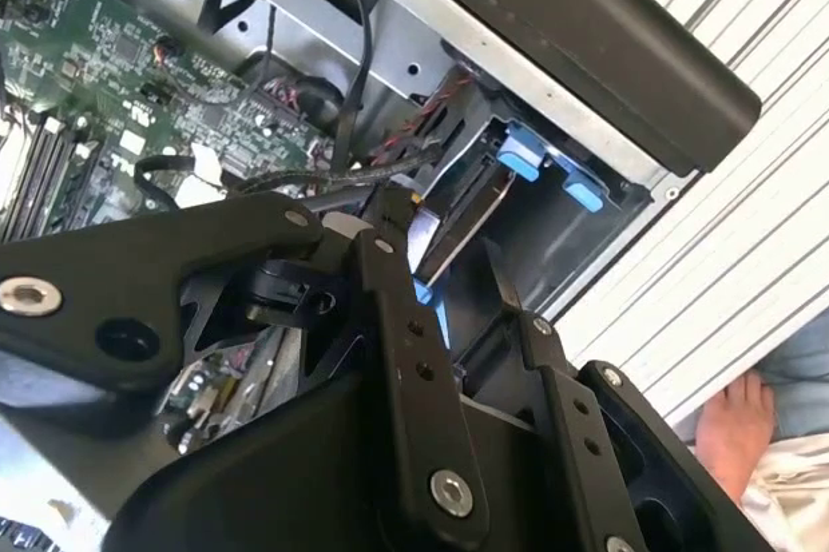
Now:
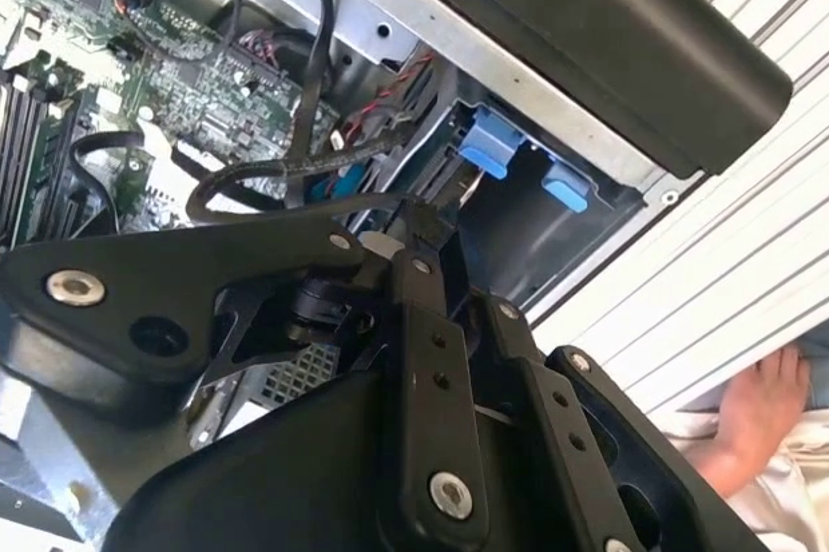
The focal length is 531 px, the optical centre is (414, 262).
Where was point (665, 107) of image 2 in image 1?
[666, 116]
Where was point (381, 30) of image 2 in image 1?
[411, 68]
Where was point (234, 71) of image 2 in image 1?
[256, 114]
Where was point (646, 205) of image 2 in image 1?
[652, 200]
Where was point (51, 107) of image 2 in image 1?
[79, 147]
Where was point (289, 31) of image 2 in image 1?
[311, 78]
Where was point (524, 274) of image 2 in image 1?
[541, 278]
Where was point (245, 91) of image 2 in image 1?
[266, 132]
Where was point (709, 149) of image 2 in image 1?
[701, 149]
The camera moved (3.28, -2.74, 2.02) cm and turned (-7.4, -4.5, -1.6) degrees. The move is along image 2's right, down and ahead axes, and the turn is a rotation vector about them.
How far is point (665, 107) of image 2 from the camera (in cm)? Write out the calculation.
In image 1: (666, 116)
Lens distortion: small
Without the rotation = (666, 116) rotated by (7.4, 4.5, 1.6) degrees = (738, 39)
Shift in x = 738 - 665 = 73 px
Pixels from centre = 738 - 414 = 324 px
Depth = (focal length · move right - pixels from centre · move ahead) / shift = (531 · 3.28 - 324 · 2.02) / 73 = (1741.68 - 654.48) / 73 = 1087.2 / 73 = 14.9 cm
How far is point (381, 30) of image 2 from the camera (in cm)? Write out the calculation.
In image 1: (411, 68)
Lens distortion: small
Without the rotation = (411, 68) rotated by (7.4, 4.5, 1.6) degrees = (461, -14)
Shift in x = 461 - 381 = 80 px
Pixels from centre = 461 - 414 = 47 px
Depth = (focal length · move right - pixels from centre · move ahead) / shift = (531 · 3.28 - 47 · 2.02) / 80 = (1741.68 - 94.94) / 80 = 1646.74 / 80 = 20.6 cm
